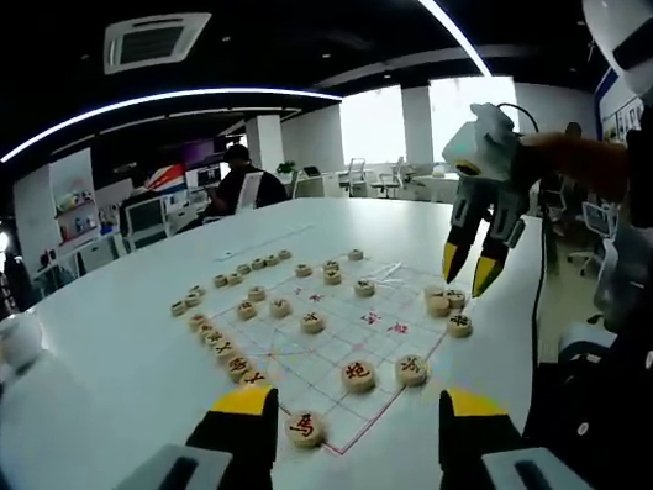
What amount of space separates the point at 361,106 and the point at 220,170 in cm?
340.7

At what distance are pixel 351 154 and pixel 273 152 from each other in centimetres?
199.7

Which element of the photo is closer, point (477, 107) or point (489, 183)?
point (477, 107)

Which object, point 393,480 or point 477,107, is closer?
point 393,480

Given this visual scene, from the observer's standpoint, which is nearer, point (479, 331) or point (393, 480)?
point (393, 480)

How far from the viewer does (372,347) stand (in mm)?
227

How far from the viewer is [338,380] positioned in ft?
0.628

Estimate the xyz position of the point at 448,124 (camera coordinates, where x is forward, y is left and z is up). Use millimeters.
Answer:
(3905, -2088, 2219)

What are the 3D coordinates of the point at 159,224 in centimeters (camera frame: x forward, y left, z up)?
(232.0, 175.0, 26.5)

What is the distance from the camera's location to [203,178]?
3.061 m

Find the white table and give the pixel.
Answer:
(122,349)

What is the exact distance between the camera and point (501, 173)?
0.663 feet

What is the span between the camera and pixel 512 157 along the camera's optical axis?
195mm

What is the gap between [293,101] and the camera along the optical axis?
5.389 m

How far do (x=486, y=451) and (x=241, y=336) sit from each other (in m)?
0.264

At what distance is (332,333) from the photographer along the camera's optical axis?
10.06 inches

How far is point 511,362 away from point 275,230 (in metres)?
0.660

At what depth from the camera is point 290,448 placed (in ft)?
0.437
